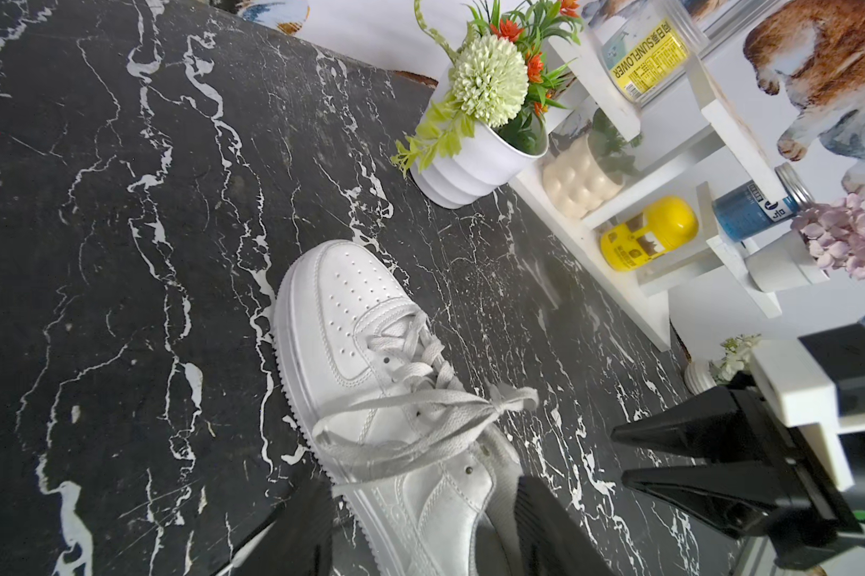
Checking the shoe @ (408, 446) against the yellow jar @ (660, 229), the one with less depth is the shoe.
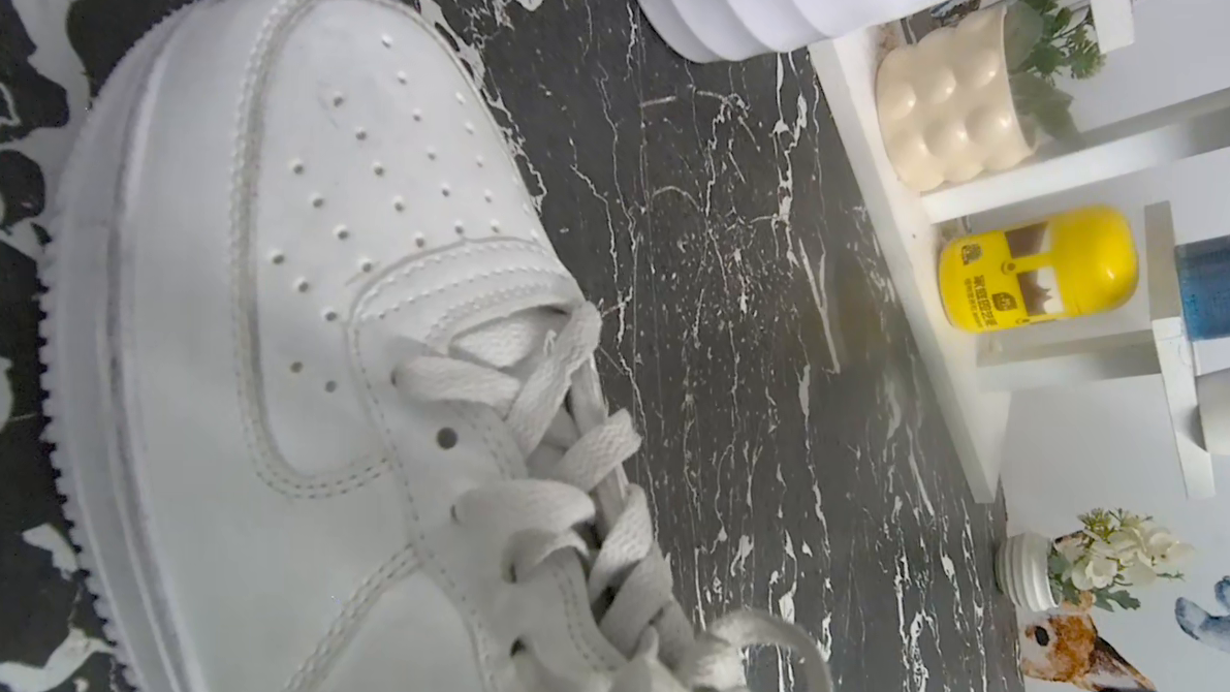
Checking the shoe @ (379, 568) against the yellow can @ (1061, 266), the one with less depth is the shoe.
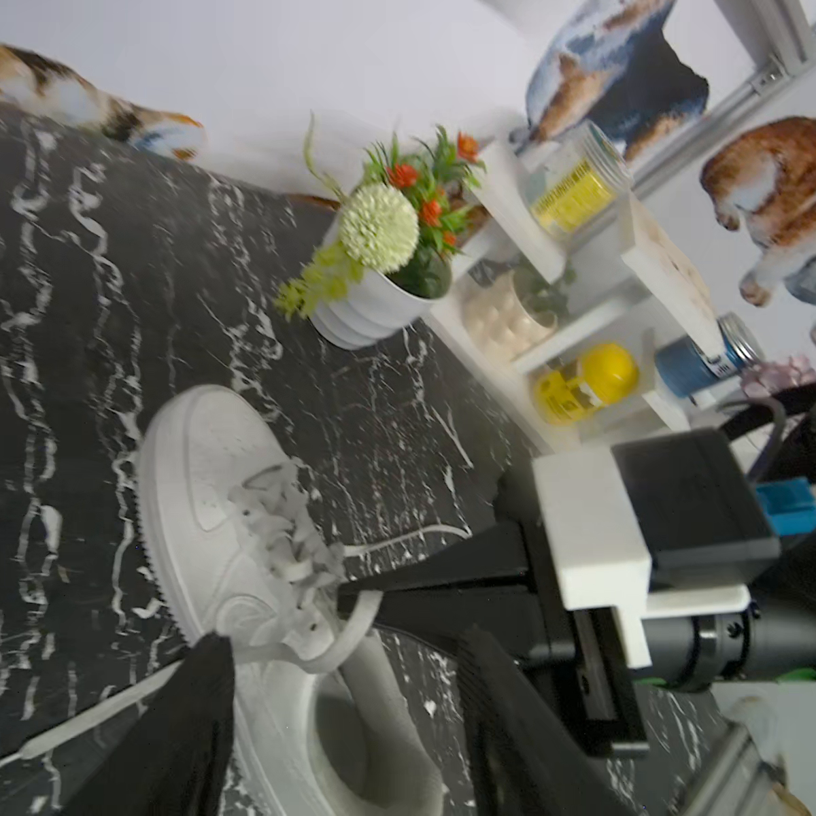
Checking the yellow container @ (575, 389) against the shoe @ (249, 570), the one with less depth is the shoe.
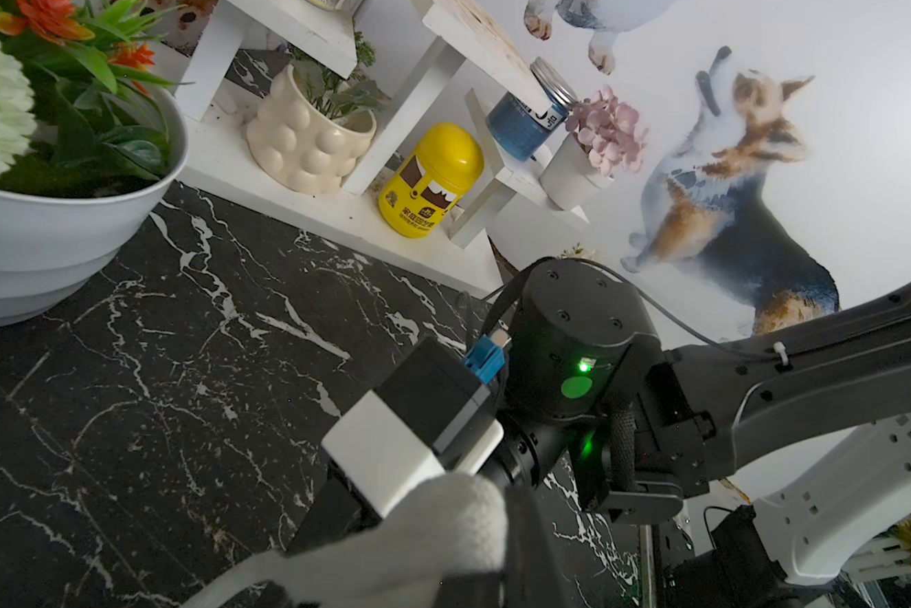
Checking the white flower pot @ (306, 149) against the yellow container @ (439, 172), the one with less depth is the white flower pot.
